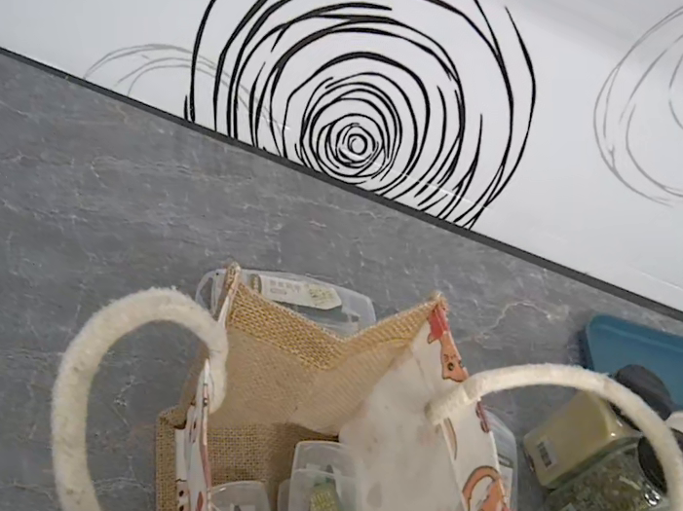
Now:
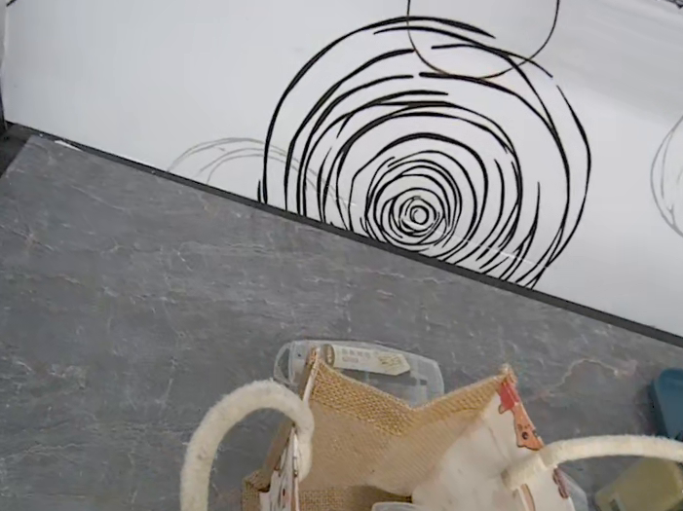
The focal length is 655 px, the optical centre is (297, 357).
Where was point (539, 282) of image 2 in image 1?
[477, 223]
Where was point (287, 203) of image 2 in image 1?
[216, 123]
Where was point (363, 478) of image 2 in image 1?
[287, 415]
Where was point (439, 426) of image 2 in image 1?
[367, 358]
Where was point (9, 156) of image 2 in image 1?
out of view
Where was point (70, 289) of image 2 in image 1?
out of view
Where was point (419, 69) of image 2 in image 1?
out of view
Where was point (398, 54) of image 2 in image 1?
out of view
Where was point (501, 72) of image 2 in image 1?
out of view
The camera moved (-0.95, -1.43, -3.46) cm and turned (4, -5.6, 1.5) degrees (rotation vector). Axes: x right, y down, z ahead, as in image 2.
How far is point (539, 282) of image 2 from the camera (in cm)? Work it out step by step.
Same point in image 1: (477, 223)
Lens distortion: small, but non-square pixels can throw off triangulation
Depth ≈ 69.3 cm
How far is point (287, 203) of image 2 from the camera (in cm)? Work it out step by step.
Same point in image 1: (216, 123)
Lens distortion: small, but non-square pixels can throw off triangulation
Depth ≈ 67.6 cm
